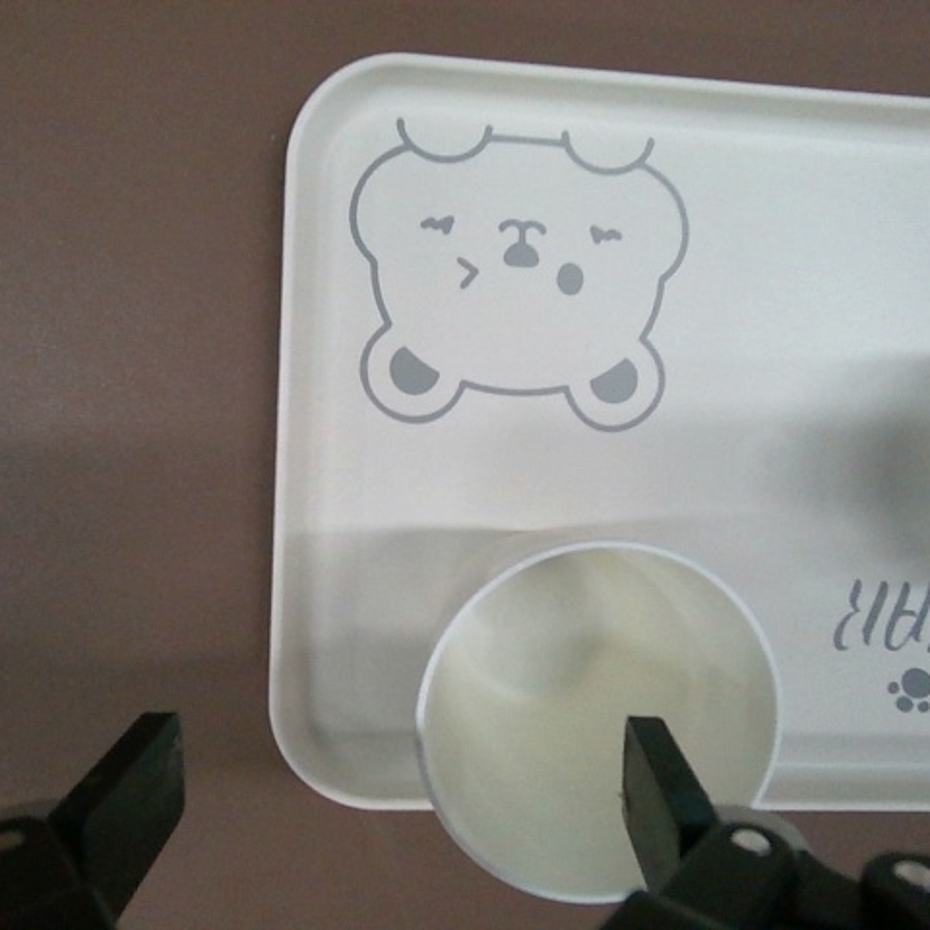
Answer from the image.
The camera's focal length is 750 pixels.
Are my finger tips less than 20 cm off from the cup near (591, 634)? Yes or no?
Yes
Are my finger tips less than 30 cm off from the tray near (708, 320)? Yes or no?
Yes
